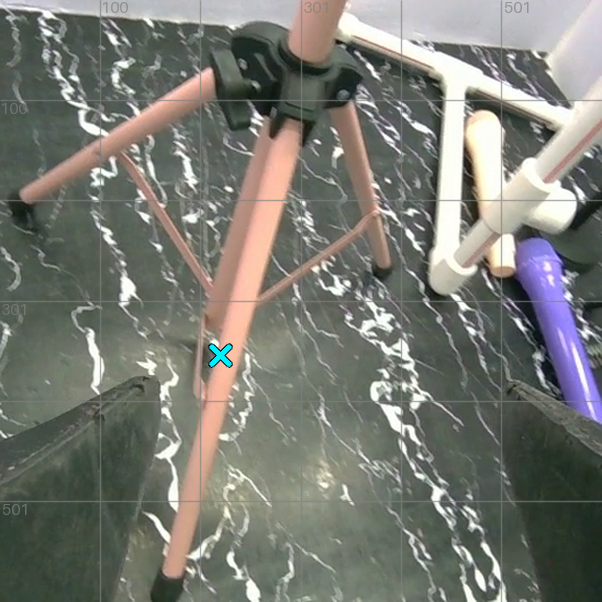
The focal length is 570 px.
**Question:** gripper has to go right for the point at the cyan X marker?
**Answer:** no

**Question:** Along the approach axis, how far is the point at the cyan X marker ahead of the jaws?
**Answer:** 9.5 cm.

